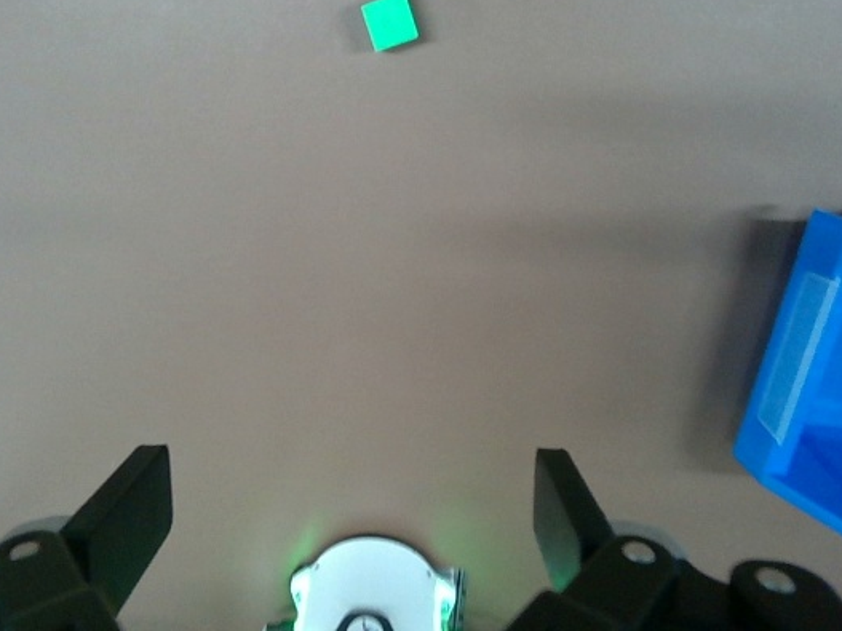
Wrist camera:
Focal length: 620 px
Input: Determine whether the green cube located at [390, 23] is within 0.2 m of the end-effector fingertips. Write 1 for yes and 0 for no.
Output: 0
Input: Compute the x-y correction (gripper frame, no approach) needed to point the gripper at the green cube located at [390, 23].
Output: 0.008 m right, 0.212 m up
